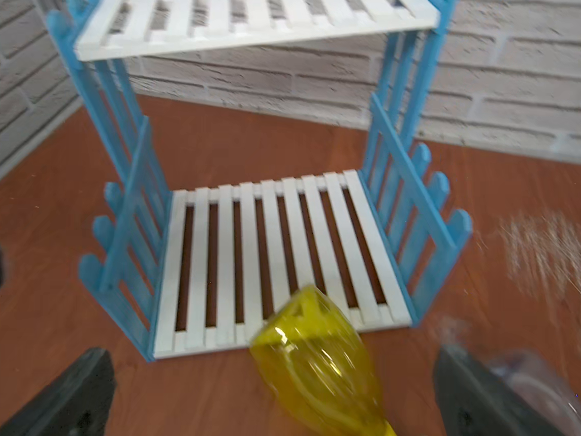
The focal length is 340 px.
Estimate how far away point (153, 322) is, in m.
0.378
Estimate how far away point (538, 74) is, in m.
0.501
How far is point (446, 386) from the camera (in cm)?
9.4
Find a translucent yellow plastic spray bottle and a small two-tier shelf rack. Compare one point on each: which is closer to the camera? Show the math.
Translucent yellow plastic spray bottle: pixel (318, 368), depth: about 28.2 cm
Small two-tier shelf rack: pixel (270, 253), depth: about 44.3 cm
Compare the depths: 28.2 < 44.3
Answer: translucent yellow plastic spray bottle
